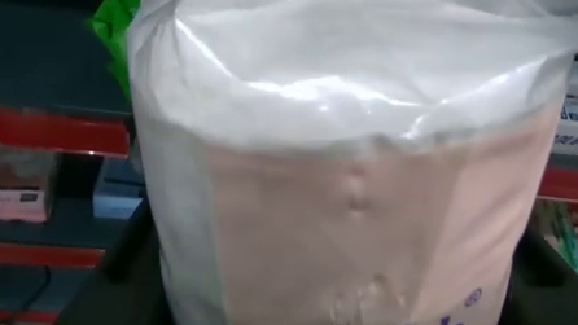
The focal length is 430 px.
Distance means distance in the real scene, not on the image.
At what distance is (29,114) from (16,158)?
437 mm

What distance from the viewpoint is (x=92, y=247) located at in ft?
2.457

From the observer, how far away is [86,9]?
1.539 ft

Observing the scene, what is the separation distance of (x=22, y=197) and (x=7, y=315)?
0.494m

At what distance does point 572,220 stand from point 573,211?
25mm

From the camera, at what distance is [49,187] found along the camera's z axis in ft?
2.489

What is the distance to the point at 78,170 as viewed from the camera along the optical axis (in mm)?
811

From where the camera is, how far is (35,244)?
73.0cm

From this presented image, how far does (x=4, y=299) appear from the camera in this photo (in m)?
1.031

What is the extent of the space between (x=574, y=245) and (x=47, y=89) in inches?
38.95

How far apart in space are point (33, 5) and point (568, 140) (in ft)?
1.932

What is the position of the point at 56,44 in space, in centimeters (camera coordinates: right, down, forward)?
(-24.3, -12.3, 44.0)

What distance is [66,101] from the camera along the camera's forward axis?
1.352ft

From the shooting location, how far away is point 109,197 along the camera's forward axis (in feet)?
2.478

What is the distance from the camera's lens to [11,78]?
414mm

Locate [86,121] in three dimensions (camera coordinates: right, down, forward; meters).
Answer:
(-0.199, -0.041, 0.414)

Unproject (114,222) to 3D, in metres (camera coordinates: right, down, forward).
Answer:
(-0.322, 0.111, 0.776)
